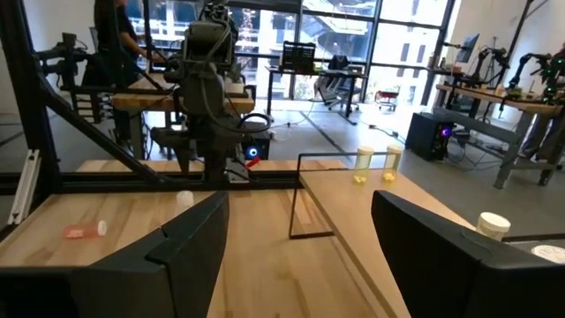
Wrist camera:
With respect to the gripper, is the white cap at pixel 495,222 located on the left or on the right? Right
How far is it, along the gripper's heading, from the fingertips to the white cap at pixel 495,222? 0.152 metres
Check the wrist cam and decide if the hand goes up or down to aim at the white cap at pixel 495,222. Down
